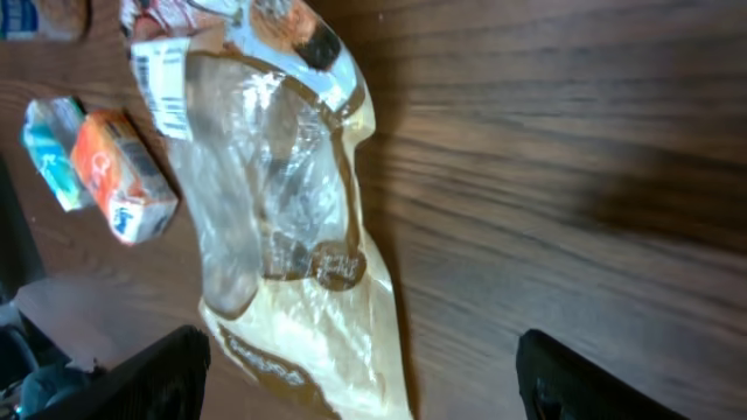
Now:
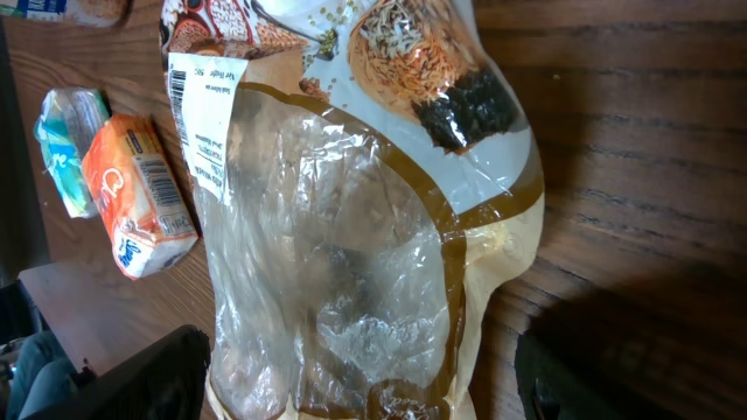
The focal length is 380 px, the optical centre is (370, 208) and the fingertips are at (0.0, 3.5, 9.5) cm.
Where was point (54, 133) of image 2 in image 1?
[41, 137]
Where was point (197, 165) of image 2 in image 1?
[167, 121]
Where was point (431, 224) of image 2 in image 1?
[320, 122]
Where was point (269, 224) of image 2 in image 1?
[220, 147]
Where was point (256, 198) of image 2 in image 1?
[208, 130]
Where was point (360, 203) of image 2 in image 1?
[274, 116]
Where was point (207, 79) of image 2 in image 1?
[163, 57]
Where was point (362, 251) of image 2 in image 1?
[283, 152]
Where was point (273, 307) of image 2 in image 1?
[236, 213]
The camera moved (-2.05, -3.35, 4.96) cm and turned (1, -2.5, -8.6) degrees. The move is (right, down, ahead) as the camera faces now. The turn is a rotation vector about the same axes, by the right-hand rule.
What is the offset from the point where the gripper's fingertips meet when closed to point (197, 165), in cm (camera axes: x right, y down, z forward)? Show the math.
Match in image 1: (167, 121)
Lens distortion: small
With the camera's turn undone = (167, 121) rotated by (-1, 2.5, 8.6) degrees = (203, 102)
Disparity in y = 102 − 165 = -63 px
Pixels from centre = 102 − 208 = -106 px
Depth = (focal length × move down − pixels from centre × move ahead) ÷ disparity = (380 × (-3.35) − (-106) × 4.96) ÷ (-63) = (-1273 − (-525.76)) ÷ (-63) = -747.24 ÷ (-63) = 11.9 cm
Right of the camera = (x − centre x) × depth ÷ focal length = (197 − 370) × 11.9 ÷ 380 = -5.4 cm
Down from the camera = (y − centre y) × depth ÷ focal length = (165 − 208) × 11.9 ÷ 380 = -1.3 cm
Offset = (right, down, depth) − fingertips = (-5.4, -1.3, 11.9) − (0.0, 3.5, 9.5) = (-5.4, -4.8, 2.4) cm
Between the fingers? no
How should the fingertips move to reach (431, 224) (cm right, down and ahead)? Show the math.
Match in image 1: (320, 122)
Lens distortion: small
With the camera's turn undone = (320, 122) rotated by (-1, 2.5, 8.6) degrees = (350, 124)
Disparity in y = 124 − 224 = -100 px
Pixels from centre = 124 − 208 = -84 px
Depth = (focal length × move down − pixels from centre × move ahead) ÷ disparity = (380 × (-3.35) − (-84) × 4.96) ÷ (-100) = (-1273 − (-416.64)) ÷ (-100) = -856.36 ÷ (-100) = 8.6 cm
Right of the camera = (x − centre x) × depth ÷ focal length = (431 − 370) × 8.6 ÷ 380 = 1.4 cm
Down from the camera = (y − centre y) × depth ÷ focal length = (224 − 208) × 8.6 ÷ 380 = 0.4 cm
Offset = (right, down, depth) − fingertips = (1.4, 0.4, 8.6) − (0.0, 3.5, 9.5) = (1.4, -3.1, -0.9) cm
Between the fingers? no
